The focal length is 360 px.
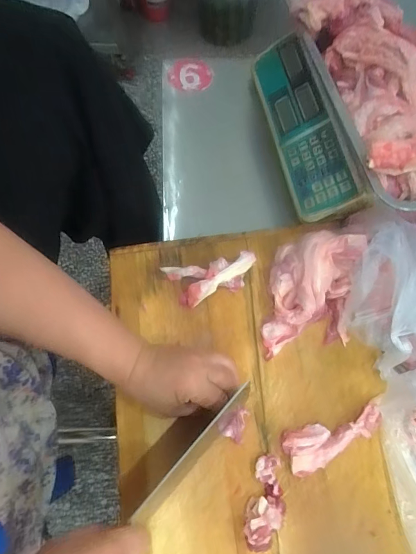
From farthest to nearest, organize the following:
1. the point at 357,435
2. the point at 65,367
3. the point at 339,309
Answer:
the point at 65,367 → the point at 339,309 → the point at 357,435

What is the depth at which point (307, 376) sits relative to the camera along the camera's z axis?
1.466 feet

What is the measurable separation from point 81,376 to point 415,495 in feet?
2.407

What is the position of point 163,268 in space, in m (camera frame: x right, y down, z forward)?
(-0.058, -0.011, 0.477)

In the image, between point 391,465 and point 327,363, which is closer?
point 391,465

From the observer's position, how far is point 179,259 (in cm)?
49.0

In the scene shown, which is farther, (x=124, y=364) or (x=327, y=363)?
(x=327, y=363)

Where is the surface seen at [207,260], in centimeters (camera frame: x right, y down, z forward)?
(0.0, -2.2, 49.7)

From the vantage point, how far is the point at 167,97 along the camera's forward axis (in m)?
0.631

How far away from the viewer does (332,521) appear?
39.1cm

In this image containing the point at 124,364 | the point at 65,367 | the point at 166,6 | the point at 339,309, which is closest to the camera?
the point at 124,364

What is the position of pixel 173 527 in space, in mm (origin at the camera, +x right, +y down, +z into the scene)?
(-37, 267, 388)

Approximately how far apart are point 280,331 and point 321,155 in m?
0.260

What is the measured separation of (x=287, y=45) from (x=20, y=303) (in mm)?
546

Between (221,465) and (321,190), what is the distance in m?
0.375

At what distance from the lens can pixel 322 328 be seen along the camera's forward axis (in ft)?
1.505

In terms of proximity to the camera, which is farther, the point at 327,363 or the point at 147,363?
the point at 327,363

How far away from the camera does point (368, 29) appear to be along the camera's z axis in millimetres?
439

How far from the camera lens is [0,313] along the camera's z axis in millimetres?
306

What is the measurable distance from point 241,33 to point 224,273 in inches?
43.82

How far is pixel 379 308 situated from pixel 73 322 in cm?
34.3

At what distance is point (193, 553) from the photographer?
0.379 metres

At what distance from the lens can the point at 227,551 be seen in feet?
1.245
